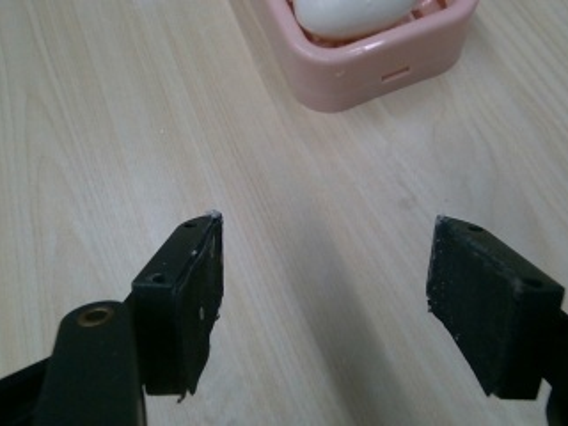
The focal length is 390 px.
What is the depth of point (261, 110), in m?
0.184
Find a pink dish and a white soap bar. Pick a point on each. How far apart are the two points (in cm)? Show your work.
Pink dish: at (339, 75), depth ≈ 15.8 cm
White soap bar: at (339, 20), depth ≈ 15.2 cm
Offset in the image plane ≈ 2.0 cm
Depth offset = 15.8 - 15.2 = 0.6 cm
Straight-line distance = √(offset in the image plane² + depth offset²) = √(2.0² + 0.6²) = 2.1 cm
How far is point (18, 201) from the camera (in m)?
0.183
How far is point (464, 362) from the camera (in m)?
0.144
